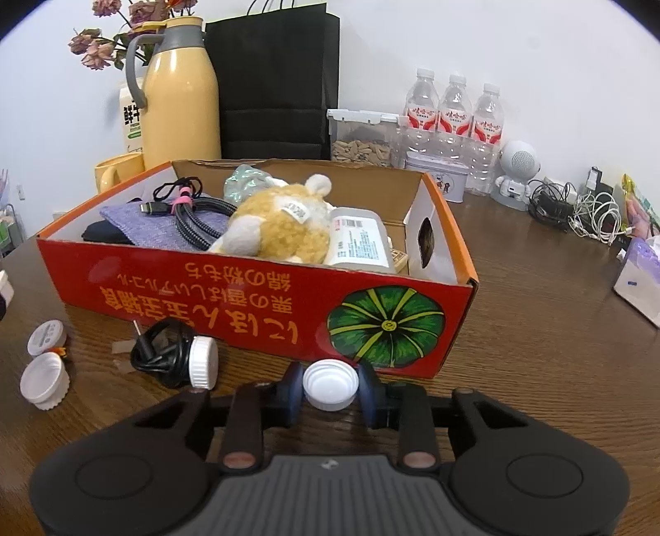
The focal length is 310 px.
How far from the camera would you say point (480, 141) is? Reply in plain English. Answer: 45.5 cm.
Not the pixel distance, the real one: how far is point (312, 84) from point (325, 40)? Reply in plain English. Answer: Estimated: 8.3 cm.
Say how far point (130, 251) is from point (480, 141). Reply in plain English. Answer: approx 55.4 cm
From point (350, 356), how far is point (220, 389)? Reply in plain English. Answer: Just about 7.7 cm.
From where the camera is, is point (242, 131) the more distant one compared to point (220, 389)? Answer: Yes.
